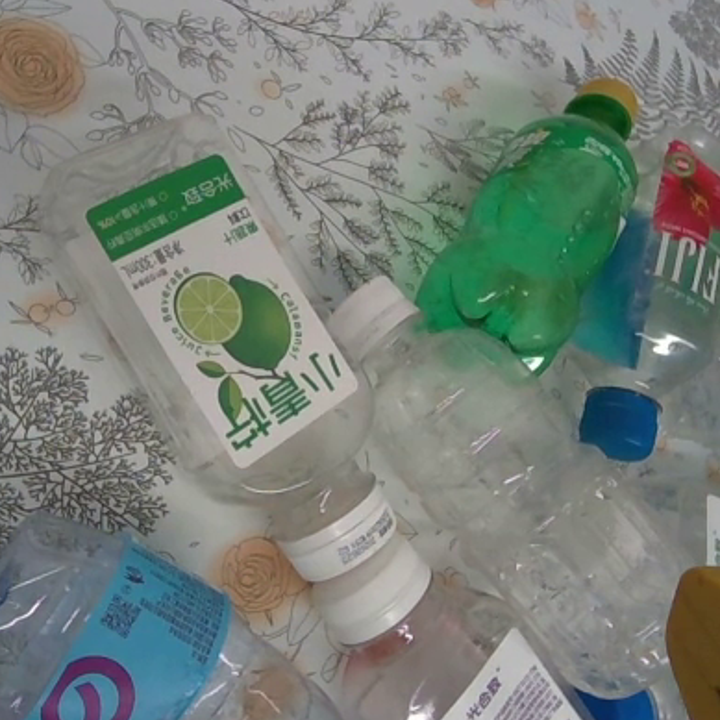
Suppose a radar at the camera lens pinged once. Would the echo off the green bottle at pixel 533,234 arrive before the echo off the blue-labelled bottle at pixel 117,669?
Answer: no
In a depth image where larger numbers mean farther from the camera, which would have the smaller value, the blue-labelled bottle at pixel 117,669 or the green bottle at pixel 533,234?
Answer: the blue-labelled bottle
To line the lime-labelled bottle at pixel 226,330 up horizontally with the blue-labelled bottle at pixel 117,669 in the image, which way should it slide, left or right?
Answer: left
Someone behind the camera has a finger on the lime-labelled bottle at pixel 226,330. Should I tell them to slide it right or left to reach the green bottle at pixel 533,234?
Answer: right
From which side of the photo should a sideways-moving cover start so that the blue-labelled bottle at pixel 117,669 stays visible longer than the green bottle at pixel 533,234, right or left?
Answer: right
